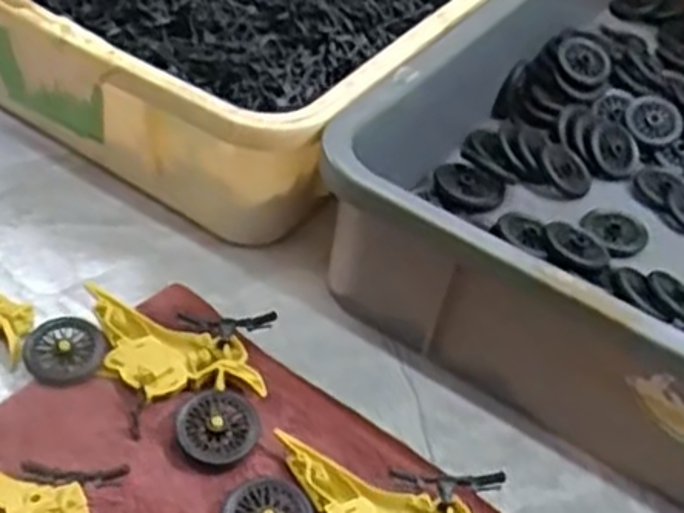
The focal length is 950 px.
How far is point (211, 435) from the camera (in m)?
0.423
